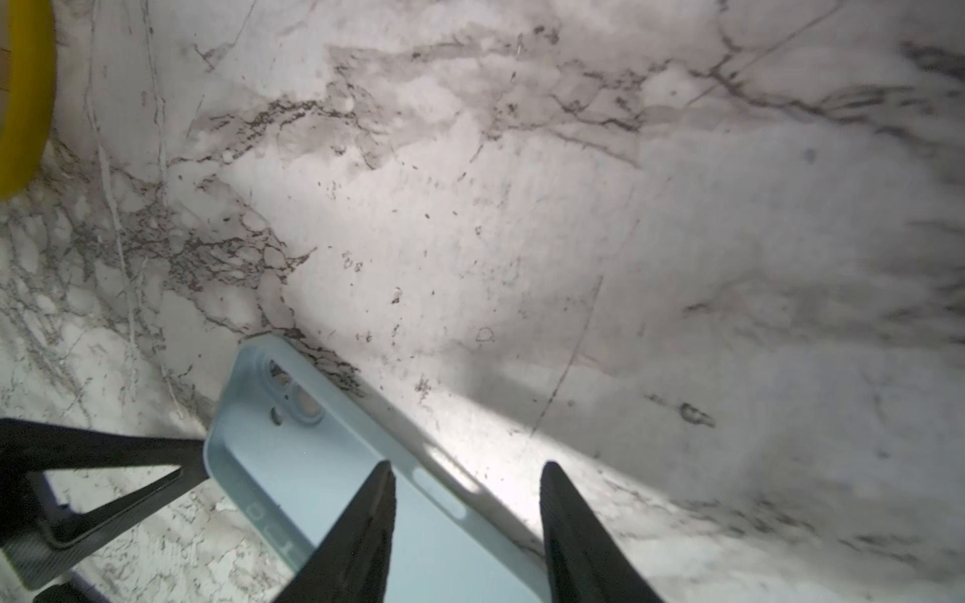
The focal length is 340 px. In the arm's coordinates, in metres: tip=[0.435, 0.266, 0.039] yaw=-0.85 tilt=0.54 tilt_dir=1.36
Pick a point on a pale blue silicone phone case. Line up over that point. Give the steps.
Pale blue silicone phone case: at (293, 455)
Going straight down, the gripper lands at: (487, 443)
Gap right in the image ≈ -0.088 m
Gap up in the image ≈ -0.018 m
Image right, in the arm's axes = (cos(yaw), sin(yaw)) = (cos(-0.85), sin(-0.85)) = (0.660, -0.751)
Image up, in the arm's axes = (-sin(yaw), cos(yaw)) = (0.751, 0.660)
Move = gap right × image right + gap up × image up = -0.088 × (0.660, -0.751) + (-0.018) × (0.751, 0.660) = (-0.072, 0.054) m
Goal = tip + move = (0.435, 0.266) + (-0.072, 0.054) = (0.363, 0.320) m
Length of the move = √((-0.072)² + 0.054²) = 0.090 m
Already lined up (within 0.02 m)? 0.090 ≥ 0.02, so no
